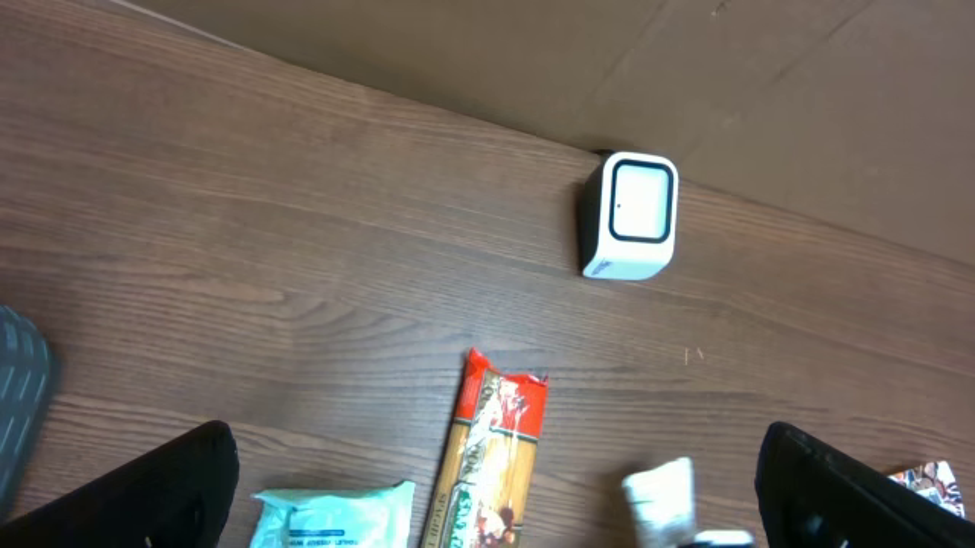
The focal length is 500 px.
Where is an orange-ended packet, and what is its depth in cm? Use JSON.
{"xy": [476, 516], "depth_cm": 42.8}
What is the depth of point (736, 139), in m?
0.555
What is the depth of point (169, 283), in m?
0.454
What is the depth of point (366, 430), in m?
0.460
